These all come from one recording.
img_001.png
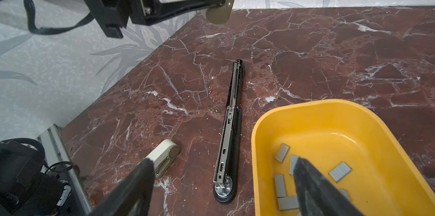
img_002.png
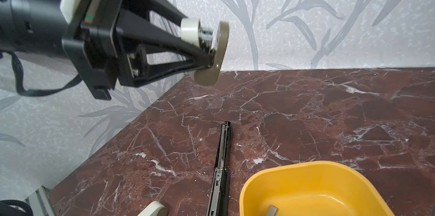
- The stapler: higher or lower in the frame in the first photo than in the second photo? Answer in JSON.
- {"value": "higher"}
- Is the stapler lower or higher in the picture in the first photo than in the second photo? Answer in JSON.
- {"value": "higher"}
